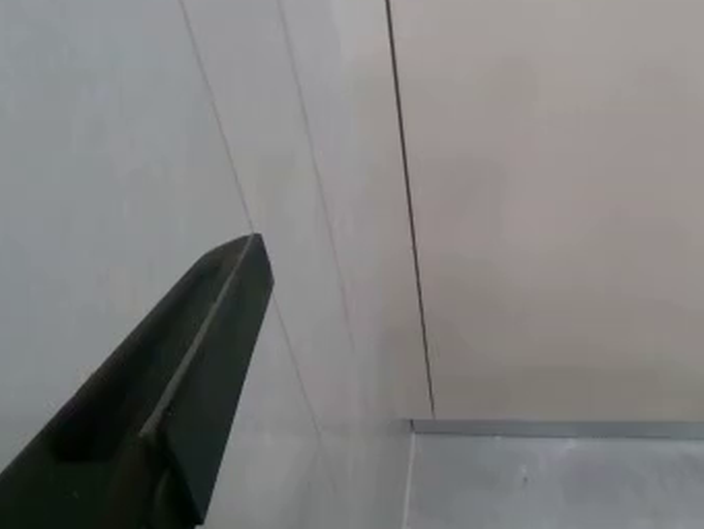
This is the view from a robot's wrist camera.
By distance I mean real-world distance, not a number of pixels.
Tell me the distance between the point at (52, 85) and the point at (323, 135). Around 236 millimetres
Tell me the distance between the point at (362, 525) and the point at (292, 468). Around 185 millimetres
Tell me the distance between the point at (698, 499) and the point at (413, 486). Around 318 millimetres
How far into the scene is the point at (52, 85), counting from the camera? Around 161 millimetres
Which of these is closer to the viewer: the point at (323, 135) or the point at (52, 193)? The point at (52, 193)
is the point at (292, 468) more distant from the lens than the point at (698, 499)
Return a boolean. False
Check which of the point at (362, 525) and the point at (413, 486) is farther from the camera. The point at (413, 486)
